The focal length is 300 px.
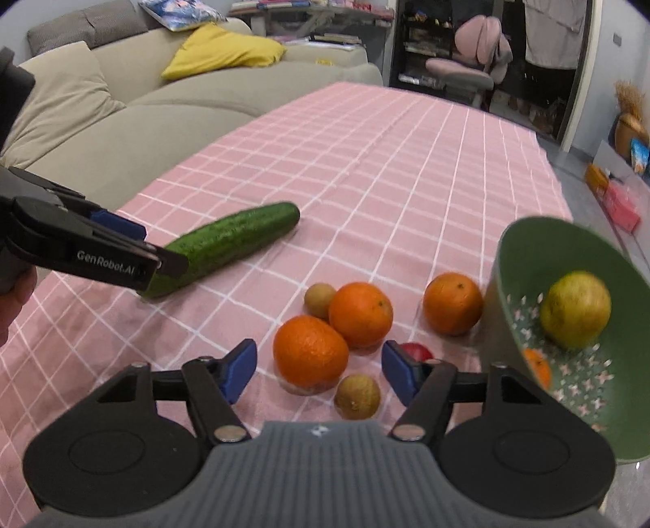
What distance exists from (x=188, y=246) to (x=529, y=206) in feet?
1.394

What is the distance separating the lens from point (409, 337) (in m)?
0.212

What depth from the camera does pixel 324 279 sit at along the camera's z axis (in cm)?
24.8

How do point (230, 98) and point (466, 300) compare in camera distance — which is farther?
point (230, 98)

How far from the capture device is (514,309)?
0.742 feet

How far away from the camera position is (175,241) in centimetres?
22.6

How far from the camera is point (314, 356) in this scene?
0.164 m

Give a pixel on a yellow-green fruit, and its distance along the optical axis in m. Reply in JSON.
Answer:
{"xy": [575, 311], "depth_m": 0.170}

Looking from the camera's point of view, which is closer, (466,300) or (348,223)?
(466,300)

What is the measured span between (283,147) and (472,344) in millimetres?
371

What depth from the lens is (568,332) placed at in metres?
0.178

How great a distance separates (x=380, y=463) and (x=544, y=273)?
0.832ft

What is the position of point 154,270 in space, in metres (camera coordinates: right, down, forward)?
(-0.093, -0.002, 0.150)

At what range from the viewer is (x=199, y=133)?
1.656ft

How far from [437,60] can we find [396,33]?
60.8cm

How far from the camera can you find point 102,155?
44.1cm

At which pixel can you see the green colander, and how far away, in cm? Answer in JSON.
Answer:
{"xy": [524, 260], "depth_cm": 20.7}

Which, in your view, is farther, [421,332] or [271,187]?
[271,187]

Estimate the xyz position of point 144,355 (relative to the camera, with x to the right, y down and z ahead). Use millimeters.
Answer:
(-132, 60, 192)
